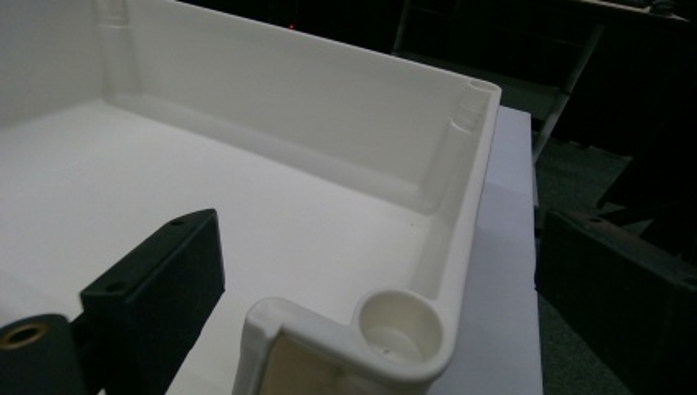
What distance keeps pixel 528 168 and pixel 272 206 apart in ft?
0.73

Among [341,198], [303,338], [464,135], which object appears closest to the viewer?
[303,338]

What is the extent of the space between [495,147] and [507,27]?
167.3cm

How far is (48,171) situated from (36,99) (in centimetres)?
7.3

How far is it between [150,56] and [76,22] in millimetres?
49

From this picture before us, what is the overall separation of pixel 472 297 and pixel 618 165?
2.41 meters

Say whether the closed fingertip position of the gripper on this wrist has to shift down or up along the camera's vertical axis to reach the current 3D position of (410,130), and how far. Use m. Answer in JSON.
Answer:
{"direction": "up", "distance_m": 0.050}

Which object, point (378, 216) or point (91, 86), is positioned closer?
point (378, 216)

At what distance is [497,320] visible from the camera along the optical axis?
17.6 centimetres

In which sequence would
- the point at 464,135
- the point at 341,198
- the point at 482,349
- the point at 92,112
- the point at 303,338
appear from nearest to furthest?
the point at 303,338
the point at 482,349
the point at 464,135
the point at 341,198
the point at 92,112

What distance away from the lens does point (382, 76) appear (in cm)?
22.4

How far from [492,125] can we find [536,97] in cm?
182.0

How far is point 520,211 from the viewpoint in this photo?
254 millimetres

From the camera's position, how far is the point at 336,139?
10.06 inches

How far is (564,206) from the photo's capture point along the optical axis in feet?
5.21

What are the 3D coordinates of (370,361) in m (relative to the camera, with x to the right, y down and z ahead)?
(0.004, 0.028, 0.060)

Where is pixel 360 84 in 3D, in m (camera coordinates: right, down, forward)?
(0.008, -0.073, 0.231)

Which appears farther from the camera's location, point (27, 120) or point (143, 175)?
point (27, 120)

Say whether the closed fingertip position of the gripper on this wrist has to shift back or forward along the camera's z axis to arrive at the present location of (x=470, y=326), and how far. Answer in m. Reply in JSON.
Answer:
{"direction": "forward", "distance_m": 0.058}

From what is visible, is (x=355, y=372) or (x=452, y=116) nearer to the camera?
(x=355, y=372)

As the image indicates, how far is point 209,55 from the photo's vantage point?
26.3cm

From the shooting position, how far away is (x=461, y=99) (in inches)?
8.29

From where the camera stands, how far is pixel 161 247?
2.79 inches

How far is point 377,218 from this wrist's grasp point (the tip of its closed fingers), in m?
0.11

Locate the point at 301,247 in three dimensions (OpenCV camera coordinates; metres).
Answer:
(-0.025, 0.027, 0.192)

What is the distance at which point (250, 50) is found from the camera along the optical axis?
0.25 m

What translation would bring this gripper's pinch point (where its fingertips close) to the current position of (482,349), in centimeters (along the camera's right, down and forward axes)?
(5.2, 6.3, 4.9)
